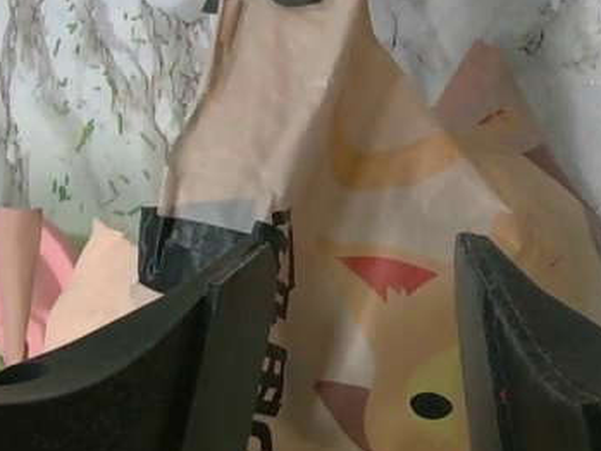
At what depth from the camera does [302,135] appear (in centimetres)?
17.0

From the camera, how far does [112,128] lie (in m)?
0.431

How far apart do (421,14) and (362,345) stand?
0.185 meters

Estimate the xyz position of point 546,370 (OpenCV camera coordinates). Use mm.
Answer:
(27, 16, 73)

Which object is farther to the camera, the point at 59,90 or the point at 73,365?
the point at 59,90

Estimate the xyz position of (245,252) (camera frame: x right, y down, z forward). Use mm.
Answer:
(-10, 5, 133)

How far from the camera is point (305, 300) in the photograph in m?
0.178

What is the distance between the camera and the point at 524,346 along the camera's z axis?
0.083 metres

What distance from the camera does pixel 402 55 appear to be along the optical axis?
1.028 feet

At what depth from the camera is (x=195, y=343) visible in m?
0.096

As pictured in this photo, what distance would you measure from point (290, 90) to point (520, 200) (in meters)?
0.079

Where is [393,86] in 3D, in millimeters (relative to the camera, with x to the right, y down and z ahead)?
(27, -40, 193)

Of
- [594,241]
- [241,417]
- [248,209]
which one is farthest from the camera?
[594,241]

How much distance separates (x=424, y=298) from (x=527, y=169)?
0.075 m

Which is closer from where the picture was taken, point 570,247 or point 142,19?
point 570,247

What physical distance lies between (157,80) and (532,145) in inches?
9.33

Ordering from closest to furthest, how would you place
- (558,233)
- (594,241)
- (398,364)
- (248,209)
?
(248,209)
(398,364)
(558,233)
(594,241)

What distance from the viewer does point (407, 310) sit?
0.184 metres

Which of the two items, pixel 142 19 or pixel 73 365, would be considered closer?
pixel 73 365

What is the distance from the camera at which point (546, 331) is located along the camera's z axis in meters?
0.088

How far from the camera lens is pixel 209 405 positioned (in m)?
0.099

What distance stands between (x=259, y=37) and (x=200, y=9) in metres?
0.226

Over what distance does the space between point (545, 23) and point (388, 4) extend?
78mm
